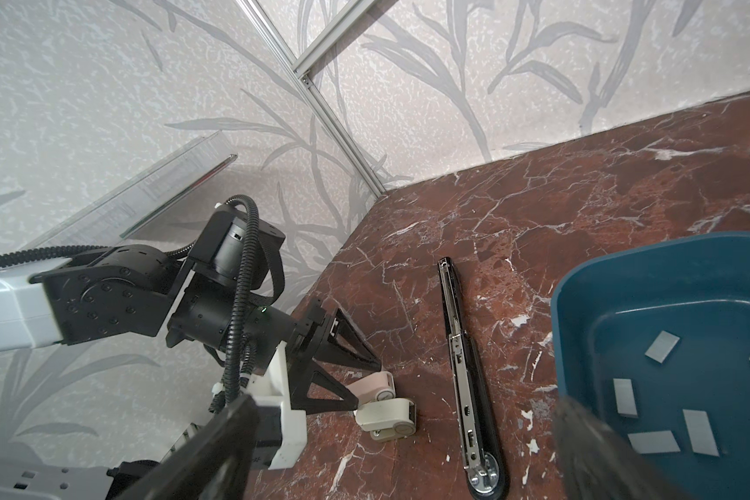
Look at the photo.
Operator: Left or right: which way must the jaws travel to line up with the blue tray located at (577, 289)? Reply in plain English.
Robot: To center on the blue tray located at (577, 289), the arm must translate right.
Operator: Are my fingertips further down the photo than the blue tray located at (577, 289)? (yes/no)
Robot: Yes.
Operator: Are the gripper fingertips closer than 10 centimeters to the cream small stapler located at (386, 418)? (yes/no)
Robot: No.
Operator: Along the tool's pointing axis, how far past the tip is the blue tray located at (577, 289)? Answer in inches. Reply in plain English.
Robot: Looking down the gripper's axis, the fingertips are behind the blue tray located at (577, 289) by 6.6 inches.
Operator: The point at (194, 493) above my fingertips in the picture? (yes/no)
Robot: No.
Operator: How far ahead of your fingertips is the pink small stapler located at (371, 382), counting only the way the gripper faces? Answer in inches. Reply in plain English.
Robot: Along where the gripper points, the separation between its tips and the pink small stapler located at (371, 382) is 7.7 inches.
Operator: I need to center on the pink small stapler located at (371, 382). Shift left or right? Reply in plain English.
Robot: In this image, the pink small stapler located at (371, 382) sits on the gripper's left.
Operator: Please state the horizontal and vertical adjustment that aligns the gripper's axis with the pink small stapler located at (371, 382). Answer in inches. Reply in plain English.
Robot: The sideways and vertical offset from the gripper's axis to the pink small stapler located at (371, 382) is 1.3 inches to the left and 9.0 inches down.
